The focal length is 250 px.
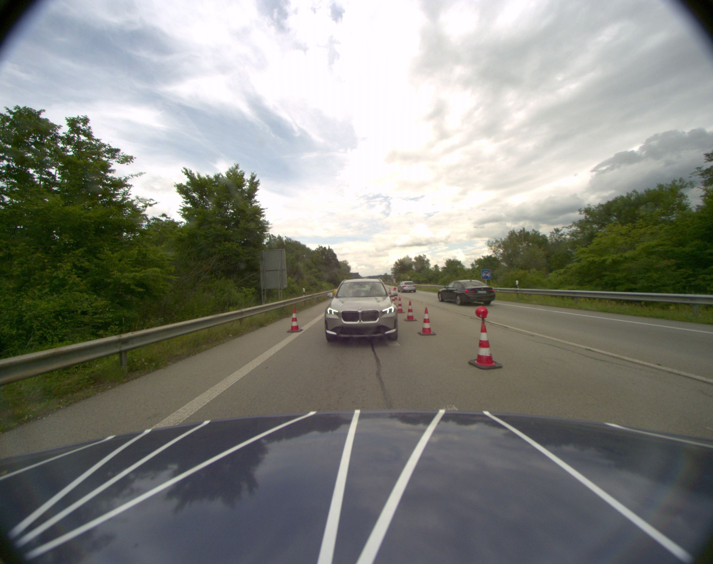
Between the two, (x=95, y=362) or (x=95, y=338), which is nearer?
(x=95, y=362)

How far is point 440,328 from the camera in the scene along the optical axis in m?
8.47

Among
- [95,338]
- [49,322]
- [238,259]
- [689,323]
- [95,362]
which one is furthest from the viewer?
[238,259]

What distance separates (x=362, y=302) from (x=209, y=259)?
12.1m

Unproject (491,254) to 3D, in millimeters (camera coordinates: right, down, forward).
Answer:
(24460, -5441, 45665)

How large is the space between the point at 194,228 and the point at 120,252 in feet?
19.9

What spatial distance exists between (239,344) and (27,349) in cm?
369

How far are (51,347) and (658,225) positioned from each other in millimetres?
28855

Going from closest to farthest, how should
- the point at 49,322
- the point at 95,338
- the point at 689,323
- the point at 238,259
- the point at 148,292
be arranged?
the point at 49,322, the point at 95,338, the point at 148,292, the point at 689,323, the point at 238,259

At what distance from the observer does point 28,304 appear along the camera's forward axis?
16.9 ft

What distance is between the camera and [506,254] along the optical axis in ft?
150

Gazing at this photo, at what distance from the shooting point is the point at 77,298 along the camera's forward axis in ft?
20.3

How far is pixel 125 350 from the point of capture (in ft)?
14.6

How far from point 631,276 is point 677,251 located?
1950 mm

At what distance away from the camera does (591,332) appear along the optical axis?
7132 mm

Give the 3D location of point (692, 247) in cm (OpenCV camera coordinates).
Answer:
(1657, -185, 1241)

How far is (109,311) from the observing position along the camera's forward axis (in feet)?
21.0

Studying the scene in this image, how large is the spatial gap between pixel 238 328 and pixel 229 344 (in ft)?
3.38

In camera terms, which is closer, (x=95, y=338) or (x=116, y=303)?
(x=95, y=338)

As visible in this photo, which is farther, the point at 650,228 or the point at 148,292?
the point at 650,228

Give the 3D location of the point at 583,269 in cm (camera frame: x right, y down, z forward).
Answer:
(1427, -98, 1583)

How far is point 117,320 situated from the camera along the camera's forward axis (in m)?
6.28

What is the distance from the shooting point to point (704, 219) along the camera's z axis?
1446cm
